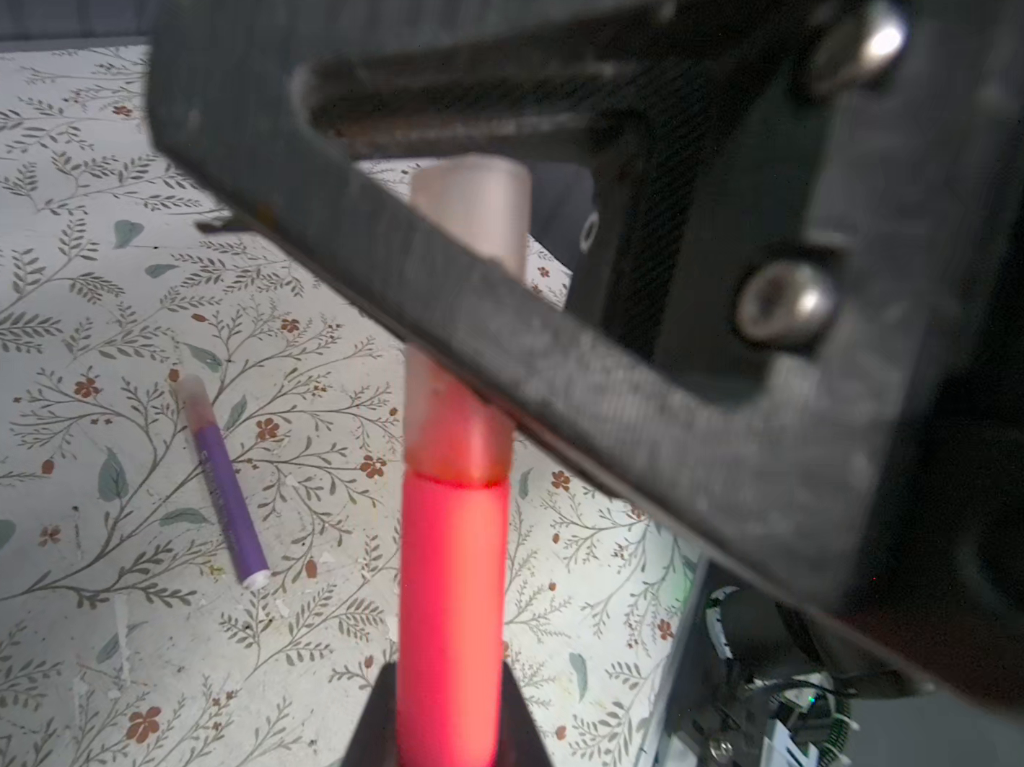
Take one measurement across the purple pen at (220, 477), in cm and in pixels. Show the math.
True size ≈ 14.1 cm
Endpoints: (185, 375), (258, 588)
Size in pixels = √((258 - 185)² + (588 - 375)²) = 225 px
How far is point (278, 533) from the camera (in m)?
0.30
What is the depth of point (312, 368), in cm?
36.8
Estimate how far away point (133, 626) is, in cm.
24.6
